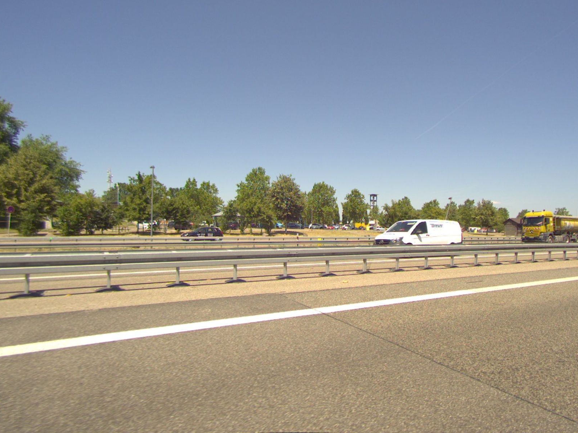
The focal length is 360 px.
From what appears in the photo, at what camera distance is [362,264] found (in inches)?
464

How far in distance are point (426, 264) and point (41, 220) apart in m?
40.7

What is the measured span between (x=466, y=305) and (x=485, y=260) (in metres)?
9.26

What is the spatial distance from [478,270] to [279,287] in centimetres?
676

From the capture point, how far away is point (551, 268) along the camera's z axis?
37.4 feet

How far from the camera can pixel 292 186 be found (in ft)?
159

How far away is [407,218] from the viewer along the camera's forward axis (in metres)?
59.7

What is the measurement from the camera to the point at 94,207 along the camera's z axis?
1538 inches

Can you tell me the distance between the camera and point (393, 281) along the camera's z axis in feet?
27.3

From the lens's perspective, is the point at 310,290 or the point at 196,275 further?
the point at 196,275

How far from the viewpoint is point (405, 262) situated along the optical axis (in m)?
12.5

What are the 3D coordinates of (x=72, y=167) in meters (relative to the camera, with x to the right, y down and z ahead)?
(-39.97, -8.78, 67.00)

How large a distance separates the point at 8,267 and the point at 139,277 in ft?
8.81

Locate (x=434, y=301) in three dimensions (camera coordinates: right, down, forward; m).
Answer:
(2.66, 1.50, 6.43)

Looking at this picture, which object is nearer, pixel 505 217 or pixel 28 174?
pixel 28 174

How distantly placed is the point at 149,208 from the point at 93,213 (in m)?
5.72

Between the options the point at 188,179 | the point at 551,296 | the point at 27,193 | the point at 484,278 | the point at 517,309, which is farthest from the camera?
the point at 188,179

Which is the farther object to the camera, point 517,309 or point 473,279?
point 473,279

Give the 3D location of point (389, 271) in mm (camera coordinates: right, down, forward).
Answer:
(2846, 1508, 10006)

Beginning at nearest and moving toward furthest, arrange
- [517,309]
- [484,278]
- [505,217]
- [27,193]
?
[517,309] → [484,278] → [27,193] → [505,217]

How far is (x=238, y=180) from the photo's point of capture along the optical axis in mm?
72159

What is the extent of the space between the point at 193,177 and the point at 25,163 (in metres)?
33.7

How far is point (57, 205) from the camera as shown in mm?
37819
